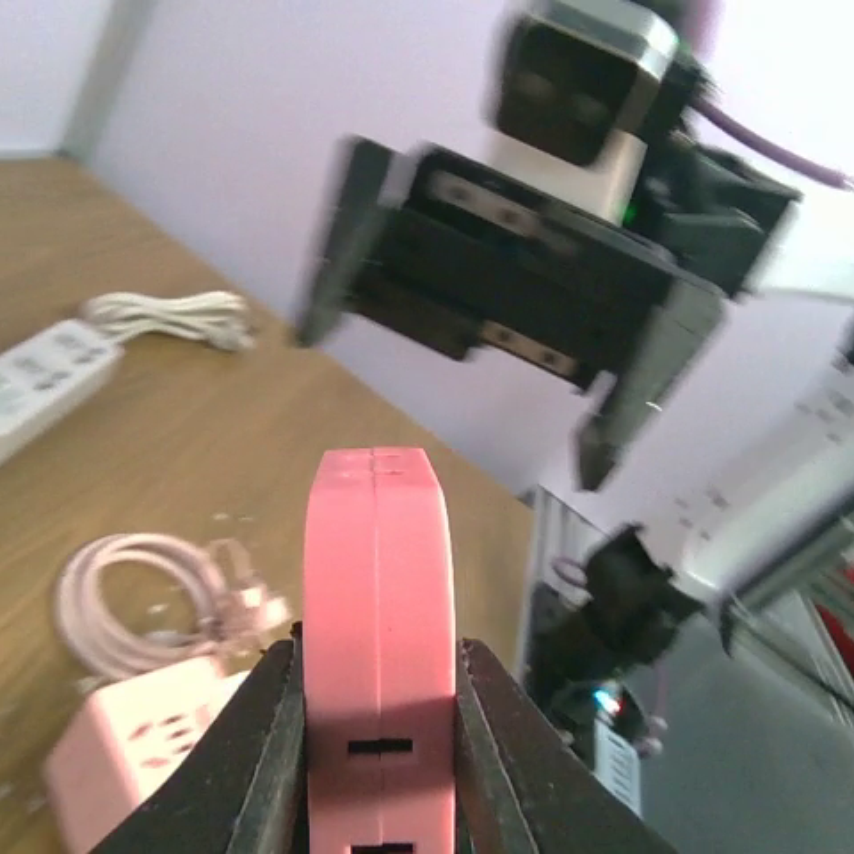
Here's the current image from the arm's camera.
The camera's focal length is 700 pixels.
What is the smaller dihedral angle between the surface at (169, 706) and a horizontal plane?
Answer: 1°
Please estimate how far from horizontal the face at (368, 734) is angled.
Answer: 63°
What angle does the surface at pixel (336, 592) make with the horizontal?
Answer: 52°
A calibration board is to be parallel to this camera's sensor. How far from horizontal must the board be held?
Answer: 66°
